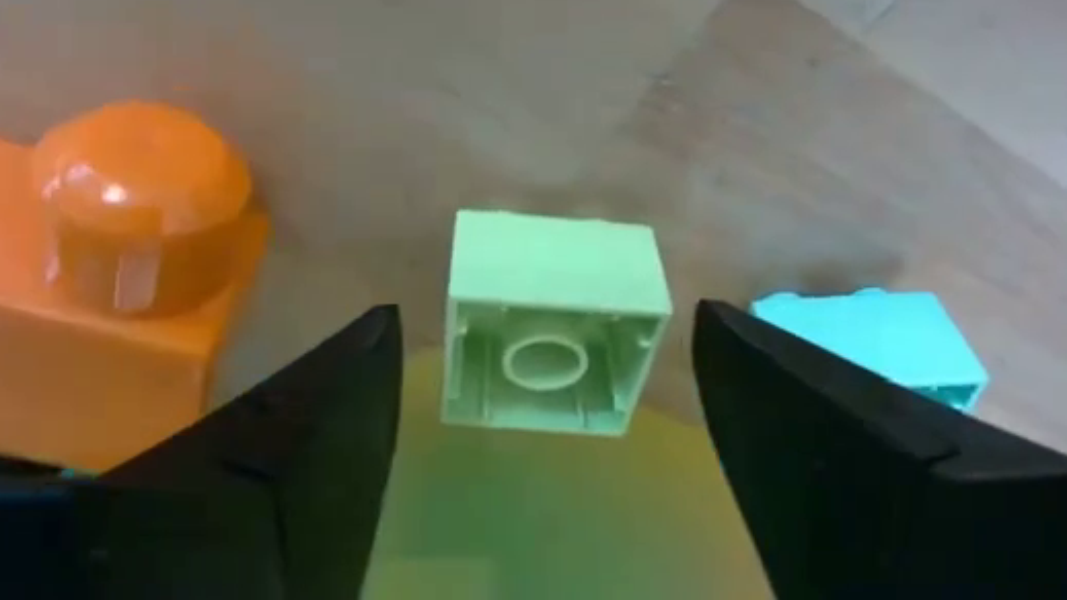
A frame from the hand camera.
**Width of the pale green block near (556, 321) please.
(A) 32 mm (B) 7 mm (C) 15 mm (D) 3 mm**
A

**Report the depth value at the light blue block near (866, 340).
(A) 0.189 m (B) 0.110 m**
B

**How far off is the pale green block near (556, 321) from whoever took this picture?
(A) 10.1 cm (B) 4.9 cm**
A

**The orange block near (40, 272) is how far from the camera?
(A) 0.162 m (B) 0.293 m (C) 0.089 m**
C

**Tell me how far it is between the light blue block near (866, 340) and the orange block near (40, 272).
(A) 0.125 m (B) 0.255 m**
A

